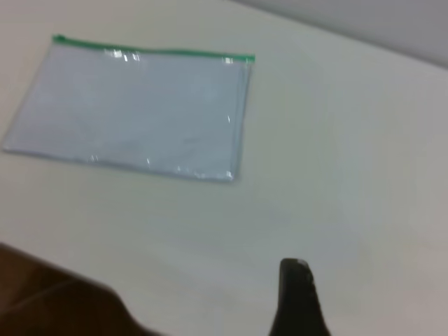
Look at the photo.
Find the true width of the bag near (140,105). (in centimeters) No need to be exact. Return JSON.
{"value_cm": 31}
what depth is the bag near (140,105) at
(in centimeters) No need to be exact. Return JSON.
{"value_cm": 61}
